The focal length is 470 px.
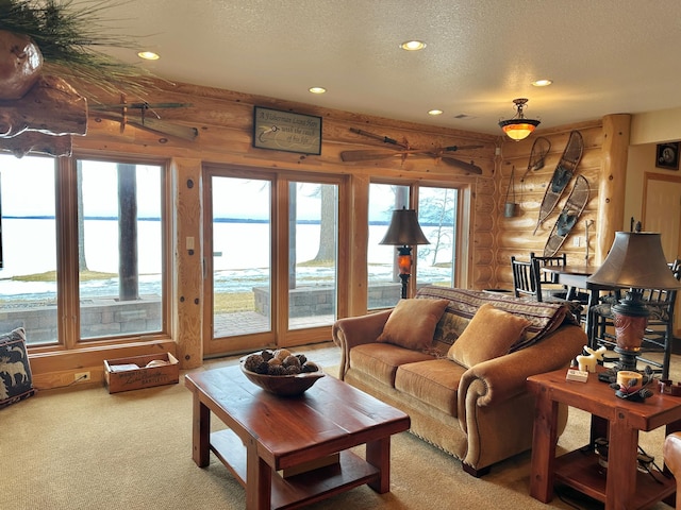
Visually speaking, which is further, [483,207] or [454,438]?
[483,207]

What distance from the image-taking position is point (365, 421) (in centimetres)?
217

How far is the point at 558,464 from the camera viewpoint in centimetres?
245

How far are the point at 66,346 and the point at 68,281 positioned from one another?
566mm

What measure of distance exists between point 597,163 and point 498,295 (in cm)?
307

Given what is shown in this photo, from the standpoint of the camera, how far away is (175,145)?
4.27 metres

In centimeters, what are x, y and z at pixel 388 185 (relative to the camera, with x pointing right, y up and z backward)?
(60, 87, -583)

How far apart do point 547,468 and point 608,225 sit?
381 centimetres

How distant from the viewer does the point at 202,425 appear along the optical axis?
261cm

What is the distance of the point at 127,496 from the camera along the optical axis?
233 cm

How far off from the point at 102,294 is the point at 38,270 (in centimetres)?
54

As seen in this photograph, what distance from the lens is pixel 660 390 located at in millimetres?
2234

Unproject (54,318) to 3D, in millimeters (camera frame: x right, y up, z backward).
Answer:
(-2443, -541, -4000)

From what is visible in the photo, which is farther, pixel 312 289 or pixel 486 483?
pixel 312 289

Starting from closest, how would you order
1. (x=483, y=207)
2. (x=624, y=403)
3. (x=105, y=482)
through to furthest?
(x=624, y=403)
(x=105, y=482)
(x=483, y=207)

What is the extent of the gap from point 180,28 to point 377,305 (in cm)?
383

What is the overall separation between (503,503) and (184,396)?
96.1 inches

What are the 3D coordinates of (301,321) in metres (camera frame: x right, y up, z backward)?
(-0.44, -0.75, -5.29)

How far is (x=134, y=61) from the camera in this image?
3734 millimetres

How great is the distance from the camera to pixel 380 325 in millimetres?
3756

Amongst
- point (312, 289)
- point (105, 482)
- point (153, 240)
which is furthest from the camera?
point (312, 289)

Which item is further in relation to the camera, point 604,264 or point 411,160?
point 411,160

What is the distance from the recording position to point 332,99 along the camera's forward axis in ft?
15.7
